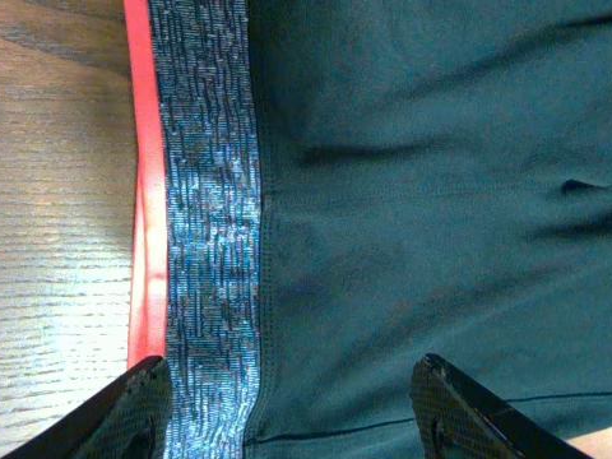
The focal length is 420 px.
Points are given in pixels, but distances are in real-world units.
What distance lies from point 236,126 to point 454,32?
4.34 inches

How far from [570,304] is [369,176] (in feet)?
0.500

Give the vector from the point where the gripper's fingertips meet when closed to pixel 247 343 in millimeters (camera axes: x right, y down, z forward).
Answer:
(-22, 16, 86)

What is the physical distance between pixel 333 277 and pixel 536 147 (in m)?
0.127

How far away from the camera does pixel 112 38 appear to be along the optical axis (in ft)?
0.497

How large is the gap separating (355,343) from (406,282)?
0.129 ft

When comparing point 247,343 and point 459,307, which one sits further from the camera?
point 459,307

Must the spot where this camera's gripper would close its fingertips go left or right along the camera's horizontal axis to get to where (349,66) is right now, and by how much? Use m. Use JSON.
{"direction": "right", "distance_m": 0.022}

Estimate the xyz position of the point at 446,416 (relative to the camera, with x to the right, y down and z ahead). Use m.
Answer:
(0.026, 0.035, 0.078)

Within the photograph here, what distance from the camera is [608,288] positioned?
25.0 cm

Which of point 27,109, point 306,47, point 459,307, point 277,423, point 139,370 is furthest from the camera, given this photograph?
point 459,307

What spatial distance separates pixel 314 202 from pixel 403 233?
5.0cm

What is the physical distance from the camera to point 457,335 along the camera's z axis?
0.725 ft

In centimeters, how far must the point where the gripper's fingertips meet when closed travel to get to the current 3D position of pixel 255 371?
9.5

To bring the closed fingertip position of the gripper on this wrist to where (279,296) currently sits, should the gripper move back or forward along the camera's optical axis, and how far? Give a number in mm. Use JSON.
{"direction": "forward", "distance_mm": 92}

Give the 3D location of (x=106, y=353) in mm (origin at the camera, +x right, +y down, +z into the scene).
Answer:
(-83, 51, 168)

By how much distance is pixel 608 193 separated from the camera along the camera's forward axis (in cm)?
23.8

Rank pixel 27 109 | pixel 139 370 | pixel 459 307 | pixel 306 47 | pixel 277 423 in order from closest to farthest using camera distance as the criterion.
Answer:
pixel 139 370, pixel 27 109, pixel 306 47, pixel 277 423, pixel 459 307

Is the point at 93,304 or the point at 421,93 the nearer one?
the point at 93,304

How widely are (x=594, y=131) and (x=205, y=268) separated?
21.8cm

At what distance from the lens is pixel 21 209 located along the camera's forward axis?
150 mm

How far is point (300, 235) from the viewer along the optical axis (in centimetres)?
18.4

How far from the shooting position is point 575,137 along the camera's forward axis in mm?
225

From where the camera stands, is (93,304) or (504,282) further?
(504,282)

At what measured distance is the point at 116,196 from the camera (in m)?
0.160

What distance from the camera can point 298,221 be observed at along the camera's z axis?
7.12 inches

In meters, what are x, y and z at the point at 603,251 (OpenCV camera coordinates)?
(0.171, 0.013, 0.241)
